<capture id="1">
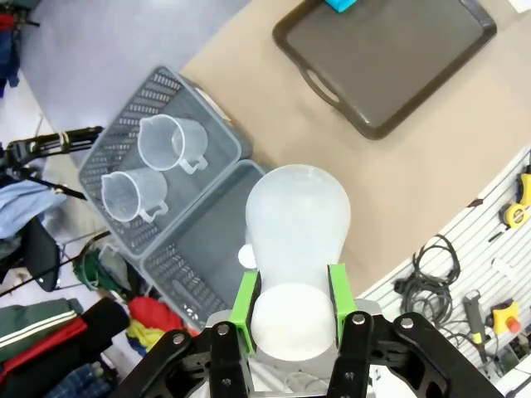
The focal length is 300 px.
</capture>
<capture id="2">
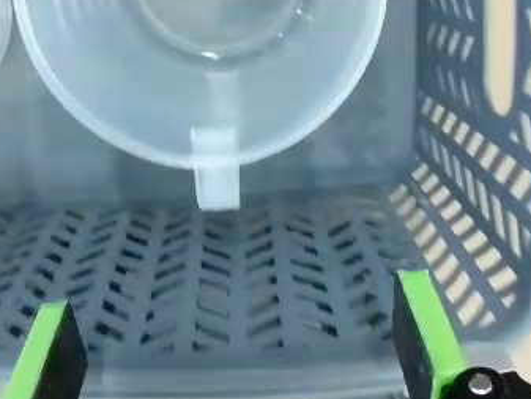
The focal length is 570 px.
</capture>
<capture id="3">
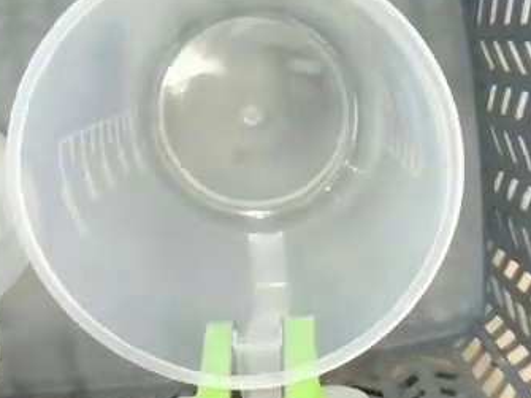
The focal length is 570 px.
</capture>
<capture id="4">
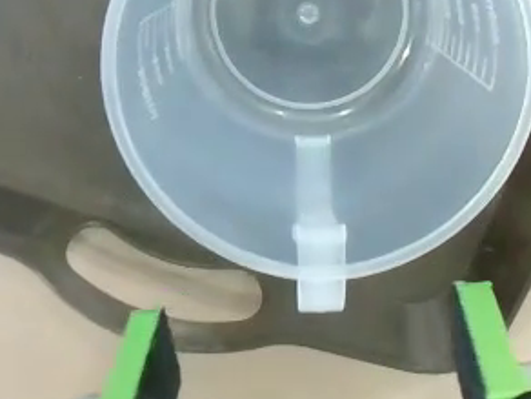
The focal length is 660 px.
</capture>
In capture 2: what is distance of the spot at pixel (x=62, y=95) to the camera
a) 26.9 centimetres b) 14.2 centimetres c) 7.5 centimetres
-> b)
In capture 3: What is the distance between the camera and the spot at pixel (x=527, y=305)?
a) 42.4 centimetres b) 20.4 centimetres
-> b)
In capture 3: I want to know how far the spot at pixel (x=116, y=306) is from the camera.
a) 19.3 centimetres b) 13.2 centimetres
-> b)
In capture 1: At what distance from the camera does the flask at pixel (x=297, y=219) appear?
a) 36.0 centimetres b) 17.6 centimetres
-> b)
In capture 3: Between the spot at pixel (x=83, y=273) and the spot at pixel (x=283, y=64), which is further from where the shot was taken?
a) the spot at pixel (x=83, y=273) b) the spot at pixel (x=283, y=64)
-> b)
